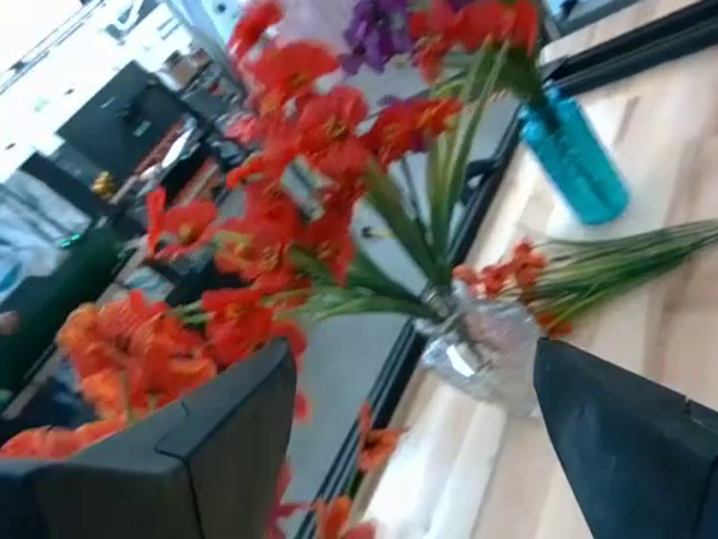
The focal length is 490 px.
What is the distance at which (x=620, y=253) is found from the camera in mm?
408

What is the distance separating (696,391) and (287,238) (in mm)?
279

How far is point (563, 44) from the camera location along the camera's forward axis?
738 mm

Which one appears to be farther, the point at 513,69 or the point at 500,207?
the point at 500,207

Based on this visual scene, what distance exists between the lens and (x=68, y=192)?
4.183 meters

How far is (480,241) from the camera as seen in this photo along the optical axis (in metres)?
0.567

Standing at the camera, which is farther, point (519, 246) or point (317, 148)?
point (519, 246)

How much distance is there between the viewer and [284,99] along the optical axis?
22.0 centimetres

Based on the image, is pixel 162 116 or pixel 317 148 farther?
pixel 162 116

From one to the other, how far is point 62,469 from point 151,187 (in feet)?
10.385

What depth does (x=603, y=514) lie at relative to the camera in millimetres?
79

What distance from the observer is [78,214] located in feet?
13.912

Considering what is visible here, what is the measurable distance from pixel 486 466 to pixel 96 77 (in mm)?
4873

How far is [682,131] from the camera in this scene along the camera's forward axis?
45.7 centimetres

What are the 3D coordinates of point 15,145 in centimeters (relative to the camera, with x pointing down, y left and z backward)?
(-98.5, 274.0, -392.6)

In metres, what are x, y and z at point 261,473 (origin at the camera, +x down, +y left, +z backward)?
(0.035, 0.017, -0.083)

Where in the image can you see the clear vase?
[482, 352]

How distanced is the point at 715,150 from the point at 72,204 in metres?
4.707
